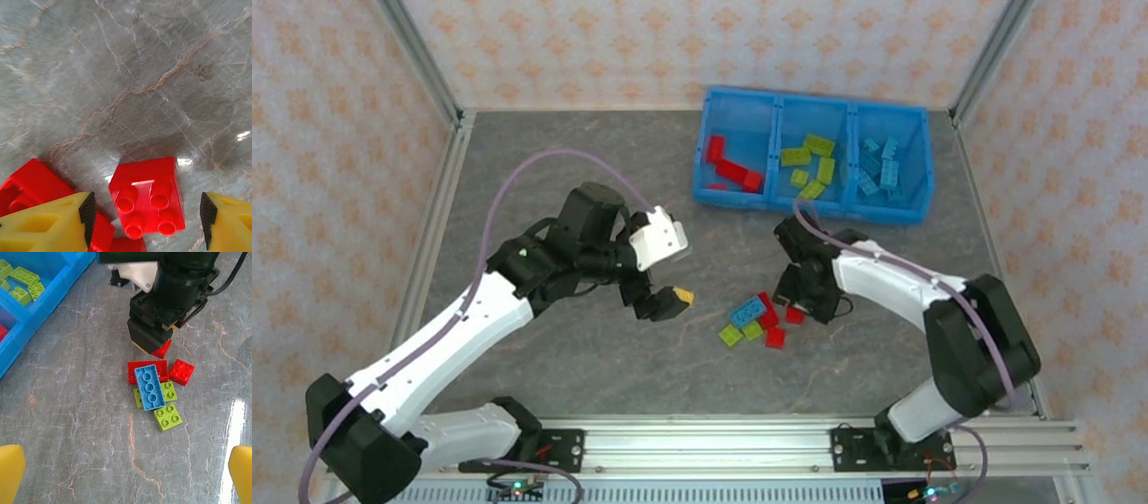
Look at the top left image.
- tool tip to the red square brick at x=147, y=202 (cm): 0.4
